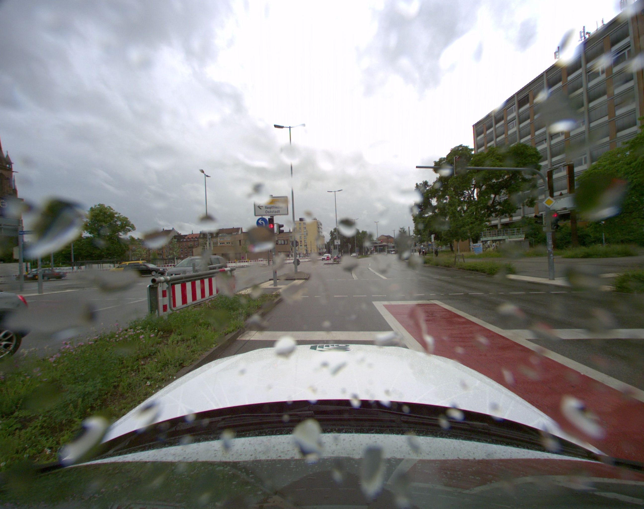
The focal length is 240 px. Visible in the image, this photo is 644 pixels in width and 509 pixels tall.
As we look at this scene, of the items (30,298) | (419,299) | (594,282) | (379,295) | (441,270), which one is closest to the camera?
(30,298)

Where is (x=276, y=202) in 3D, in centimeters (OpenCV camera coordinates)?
(-254, -249, 1217)

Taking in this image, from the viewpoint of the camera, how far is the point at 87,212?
73.0 metres

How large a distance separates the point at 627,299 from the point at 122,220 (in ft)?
329

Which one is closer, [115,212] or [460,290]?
[460,290]

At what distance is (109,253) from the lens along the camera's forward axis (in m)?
74.5

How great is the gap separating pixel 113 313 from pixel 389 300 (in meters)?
8.34

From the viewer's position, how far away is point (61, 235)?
2718 inches

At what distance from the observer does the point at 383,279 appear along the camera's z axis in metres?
14.0

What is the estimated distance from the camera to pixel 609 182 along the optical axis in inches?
455

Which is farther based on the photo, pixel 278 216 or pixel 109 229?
pixel 109 229

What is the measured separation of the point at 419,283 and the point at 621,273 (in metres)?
6.55

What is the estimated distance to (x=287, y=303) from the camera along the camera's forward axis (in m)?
7.81

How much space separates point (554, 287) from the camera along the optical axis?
31.7ft

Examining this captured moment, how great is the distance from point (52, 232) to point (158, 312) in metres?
95.8

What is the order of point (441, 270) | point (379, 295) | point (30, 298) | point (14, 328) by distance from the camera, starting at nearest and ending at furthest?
1. point (14, 328)
2. point (30, 298)
3. point (379, 295)
4. point (441, 270)

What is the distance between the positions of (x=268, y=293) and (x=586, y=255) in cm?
2661

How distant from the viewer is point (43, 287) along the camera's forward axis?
4249 mm

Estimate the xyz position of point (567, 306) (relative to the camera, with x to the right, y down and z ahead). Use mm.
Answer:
(6280, 1383, 6283)

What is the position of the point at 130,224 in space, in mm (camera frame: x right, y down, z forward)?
(-63708, -9319, 78165)

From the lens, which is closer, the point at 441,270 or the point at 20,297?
the point at 20,297

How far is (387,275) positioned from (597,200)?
37.6ft

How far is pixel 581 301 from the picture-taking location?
679 cm
